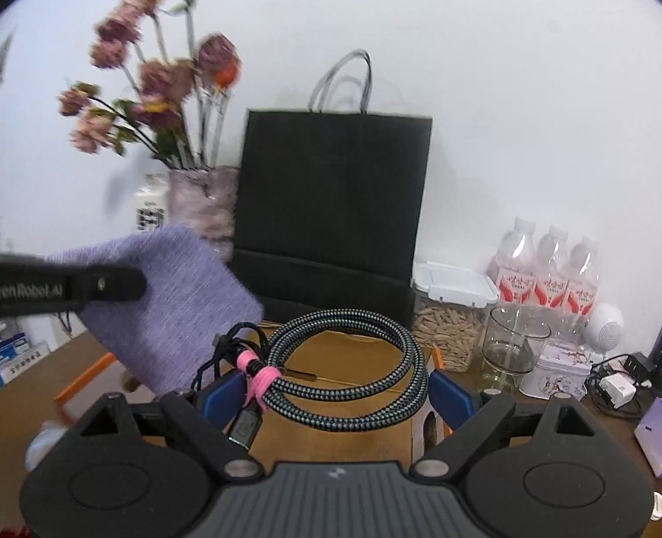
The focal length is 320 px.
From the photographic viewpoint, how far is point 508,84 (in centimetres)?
38.8

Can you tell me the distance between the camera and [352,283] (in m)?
0.426

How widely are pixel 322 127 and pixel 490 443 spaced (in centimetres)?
40.1

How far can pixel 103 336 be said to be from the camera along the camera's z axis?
5.89 inches

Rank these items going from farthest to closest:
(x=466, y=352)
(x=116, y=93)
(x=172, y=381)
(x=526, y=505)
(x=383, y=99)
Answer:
1. (x=116, y=93)
2. (x=383, y=99)
3. (x=466, y=352)
4. (x=172, y=381)
5. (x=526, y=505)

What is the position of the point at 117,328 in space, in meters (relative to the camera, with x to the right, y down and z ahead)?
(-0.124, 0.032, 0.157)

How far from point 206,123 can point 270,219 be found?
0.170 metres

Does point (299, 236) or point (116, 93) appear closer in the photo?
point (299, 236)

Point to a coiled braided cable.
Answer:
[351, 322]

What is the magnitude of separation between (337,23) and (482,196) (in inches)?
14.66

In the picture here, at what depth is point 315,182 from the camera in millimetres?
410

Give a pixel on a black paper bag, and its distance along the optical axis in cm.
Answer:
(334, 200), 40.9 cm

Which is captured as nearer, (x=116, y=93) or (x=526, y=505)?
(x=526, y=505)

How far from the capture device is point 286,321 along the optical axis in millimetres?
462

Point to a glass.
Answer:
(512, 348)

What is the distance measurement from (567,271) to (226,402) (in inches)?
20.19

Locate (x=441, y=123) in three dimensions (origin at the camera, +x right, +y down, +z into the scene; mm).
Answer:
(166, -225, 440)

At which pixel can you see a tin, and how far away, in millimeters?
(556, 374), 352 millimeters

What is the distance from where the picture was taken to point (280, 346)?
0.508 ft

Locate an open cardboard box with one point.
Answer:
(360, 435)

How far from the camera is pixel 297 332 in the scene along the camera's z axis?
0.165 meters

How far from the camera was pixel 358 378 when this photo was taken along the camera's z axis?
382 mm
